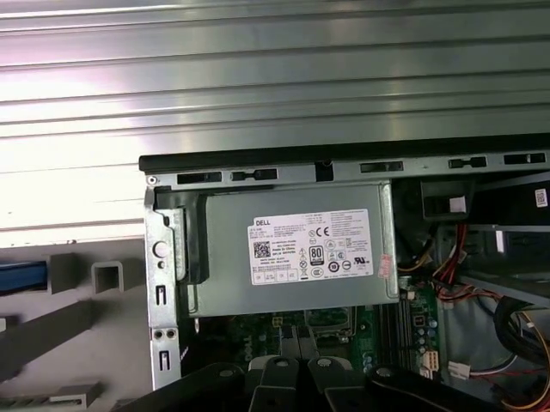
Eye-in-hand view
viewer distance to the spot at pixel x=374, y=18 (mm): 387
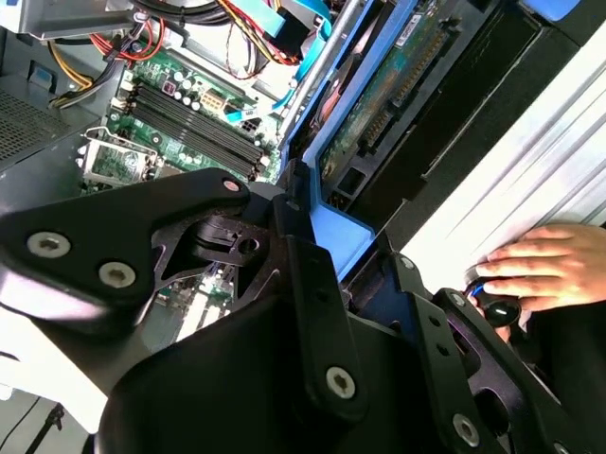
viewer distance to the spot at pixel x=374, y=415 (mm): 69
